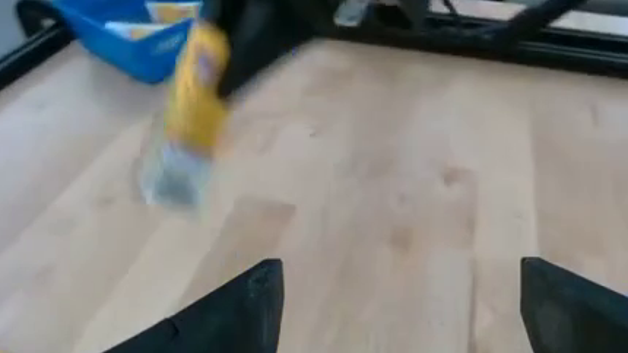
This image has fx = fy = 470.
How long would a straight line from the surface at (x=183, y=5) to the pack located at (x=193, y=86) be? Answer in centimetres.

33.9 cm.

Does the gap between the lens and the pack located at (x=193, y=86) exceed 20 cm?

Yes.

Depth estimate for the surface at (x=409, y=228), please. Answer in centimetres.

35.0 cm.

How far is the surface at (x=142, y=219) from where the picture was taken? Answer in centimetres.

36.6 cm.

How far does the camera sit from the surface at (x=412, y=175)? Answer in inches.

15.4 in.

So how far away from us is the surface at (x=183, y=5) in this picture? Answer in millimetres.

533 mm.

